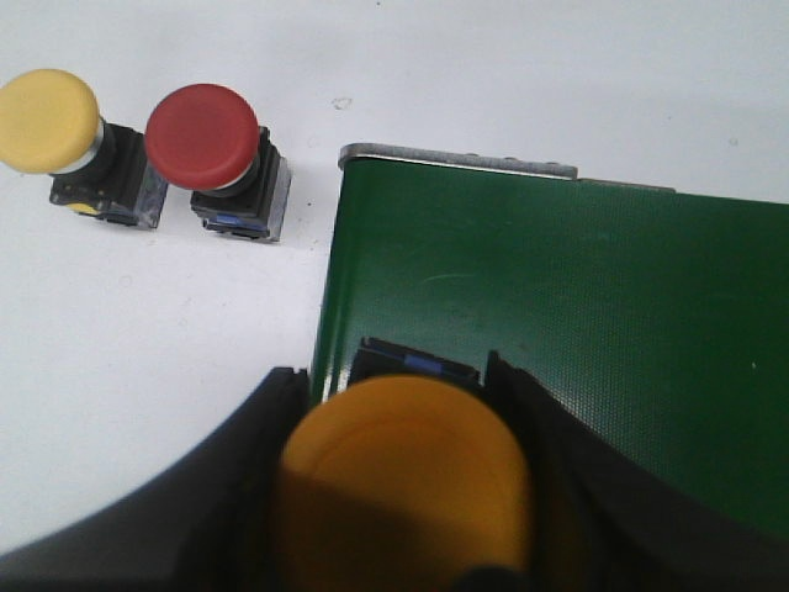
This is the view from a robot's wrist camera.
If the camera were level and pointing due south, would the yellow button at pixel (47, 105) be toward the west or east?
east
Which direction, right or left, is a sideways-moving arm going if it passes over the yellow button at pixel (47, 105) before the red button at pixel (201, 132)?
right
